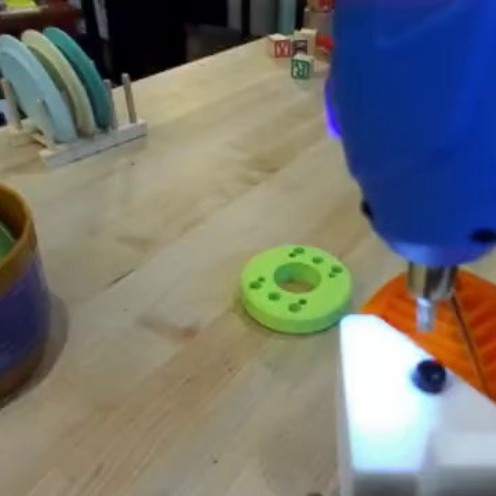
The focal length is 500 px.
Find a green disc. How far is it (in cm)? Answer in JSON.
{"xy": [294, 276], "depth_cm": 41.5}
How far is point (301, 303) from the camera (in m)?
0.380
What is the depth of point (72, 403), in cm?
31.5
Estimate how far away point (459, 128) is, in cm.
8.7
